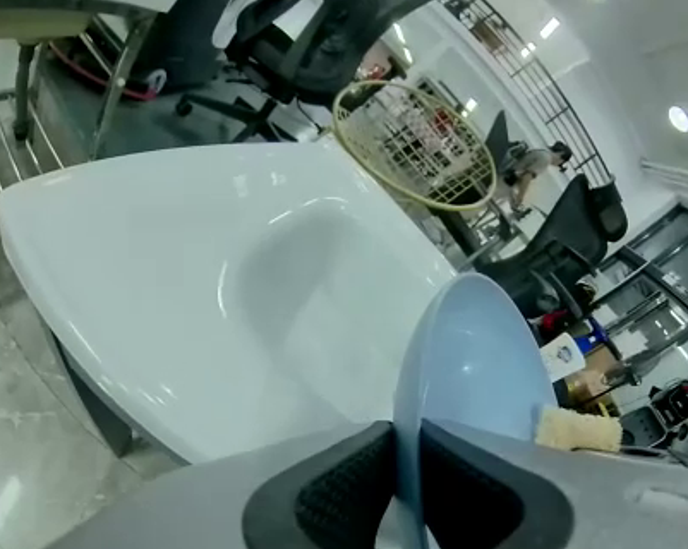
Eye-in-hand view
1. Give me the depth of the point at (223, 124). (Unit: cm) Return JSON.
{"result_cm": 107.1}
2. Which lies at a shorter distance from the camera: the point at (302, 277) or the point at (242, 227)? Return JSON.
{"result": "point at (242, 227)"}
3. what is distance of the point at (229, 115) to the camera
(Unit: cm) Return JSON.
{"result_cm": 96.3}
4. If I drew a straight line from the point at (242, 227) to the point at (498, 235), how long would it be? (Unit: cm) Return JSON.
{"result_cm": 108.7}
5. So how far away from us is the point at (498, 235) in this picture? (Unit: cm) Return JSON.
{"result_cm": 97.5}
